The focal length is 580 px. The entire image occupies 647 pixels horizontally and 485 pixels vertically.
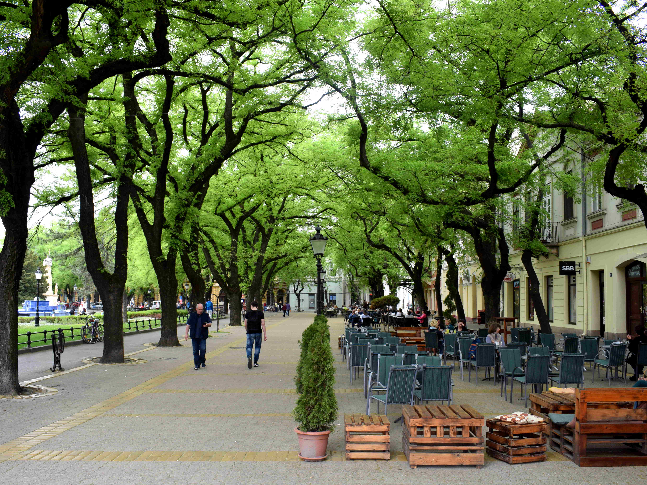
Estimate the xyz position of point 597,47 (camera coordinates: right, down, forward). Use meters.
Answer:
(5.04, -3.59, 10.70)

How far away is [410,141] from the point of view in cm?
1947

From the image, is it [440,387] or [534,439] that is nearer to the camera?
[534,439]

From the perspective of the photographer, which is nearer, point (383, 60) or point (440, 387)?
point (440, 387)

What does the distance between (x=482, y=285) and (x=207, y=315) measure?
32.9 ft

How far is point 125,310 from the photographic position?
44463mm

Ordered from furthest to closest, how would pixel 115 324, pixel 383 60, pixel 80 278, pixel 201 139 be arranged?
pixel 80 278 → pixel 201 139 → pixel 115 324 → pixel 383 60

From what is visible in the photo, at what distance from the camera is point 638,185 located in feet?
38.6

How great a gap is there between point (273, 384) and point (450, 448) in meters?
6.38

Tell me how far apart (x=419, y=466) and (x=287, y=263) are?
39.7 meters

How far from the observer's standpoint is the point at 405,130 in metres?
14.6

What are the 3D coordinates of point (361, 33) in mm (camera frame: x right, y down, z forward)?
(922, -5073, 14030)

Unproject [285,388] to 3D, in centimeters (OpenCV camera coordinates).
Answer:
(-77, 292, 1152)

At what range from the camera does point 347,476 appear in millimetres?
5854

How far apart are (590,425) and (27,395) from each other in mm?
9518

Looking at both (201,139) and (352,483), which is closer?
(352,483)

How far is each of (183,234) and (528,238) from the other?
445 inches

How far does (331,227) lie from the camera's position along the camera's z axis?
39.6 metres

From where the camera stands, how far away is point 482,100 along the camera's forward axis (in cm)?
1160

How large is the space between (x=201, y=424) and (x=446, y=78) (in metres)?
8.45

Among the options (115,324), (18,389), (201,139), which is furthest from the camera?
(201,139)

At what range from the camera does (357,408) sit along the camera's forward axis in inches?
375

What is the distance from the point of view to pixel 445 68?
41.8 ft
